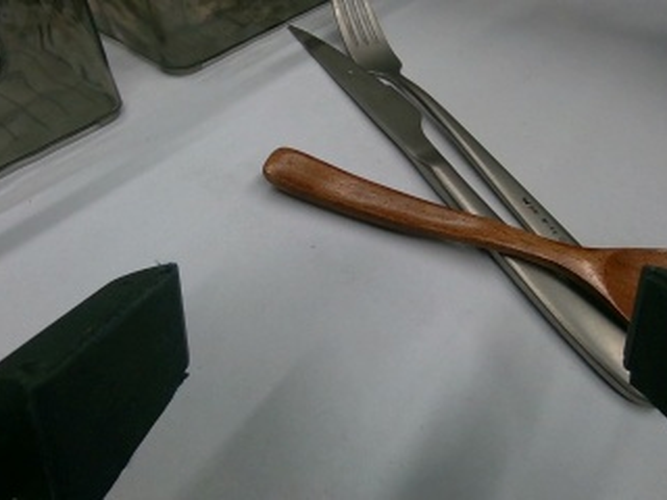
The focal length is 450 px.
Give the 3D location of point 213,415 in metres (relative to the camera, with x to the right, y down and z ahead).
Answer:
(-0.031, 0.043, 0.120)

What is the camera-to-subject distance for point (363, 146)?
18.8 centimetres

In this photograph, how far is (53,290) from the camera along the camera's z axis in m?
0.140

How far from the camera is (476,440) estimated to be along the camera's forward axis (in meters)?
0.119

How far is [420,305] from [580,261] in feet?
0.177

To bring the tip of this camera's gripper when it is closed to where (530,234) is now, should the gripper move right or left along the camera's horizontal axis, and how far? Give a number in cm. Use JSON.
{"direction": "right", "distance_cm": 4.8}

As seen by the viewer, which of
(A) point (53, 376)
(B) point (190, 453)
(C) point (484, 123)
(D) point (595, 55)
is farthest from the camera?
(D) point (595, 55)

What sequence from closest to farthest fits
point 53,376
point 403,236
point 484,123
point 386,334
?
point 53,376 < point 386,334 < point 403,236 < point 484,123

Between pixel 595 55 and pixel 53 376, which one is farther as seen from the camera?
pixel 595 55

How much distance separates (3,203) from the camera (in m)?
0.159

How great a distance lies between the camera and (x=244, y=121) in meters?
0.193

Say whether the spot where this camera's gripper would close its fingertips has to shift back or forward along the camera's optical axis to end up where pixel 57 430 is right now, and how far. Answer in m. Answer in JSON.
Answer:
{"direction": "back", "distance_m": 0.056}

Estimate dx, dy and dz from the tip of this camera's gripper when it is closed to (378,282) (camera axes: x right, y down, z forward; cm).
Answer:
(-0.3, 0.3, 3.6)

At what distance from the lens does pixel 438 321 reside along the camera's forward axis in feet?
0.460

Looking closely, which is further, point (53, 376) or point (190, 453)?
point (190, 453)

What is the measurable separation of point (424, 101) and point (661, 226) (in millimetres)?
112

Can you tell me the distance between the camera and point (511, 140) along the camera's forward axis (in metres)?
0.199

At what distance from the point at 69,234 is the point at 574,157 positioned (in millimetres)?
201

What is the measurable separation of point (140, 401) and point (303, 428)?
0.182 feet

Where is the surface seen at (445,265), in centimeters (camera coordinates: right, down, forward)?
(3.9, 0.5, 15.4)

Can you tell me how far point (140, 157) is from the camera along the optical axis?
0.176m

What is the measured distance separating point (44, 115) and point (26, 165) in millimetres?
20

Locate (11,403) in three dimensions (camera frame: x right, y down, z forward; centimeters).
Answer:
(-3.6, 1.7, 5.3)

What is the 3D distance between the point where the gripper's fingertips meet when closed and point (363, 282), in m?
0.036

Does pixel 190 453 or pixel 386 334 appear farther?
pixel 386 334

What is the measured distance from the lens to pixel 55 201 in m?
0.161

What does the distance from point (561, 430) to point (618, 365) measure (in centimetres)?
2.7
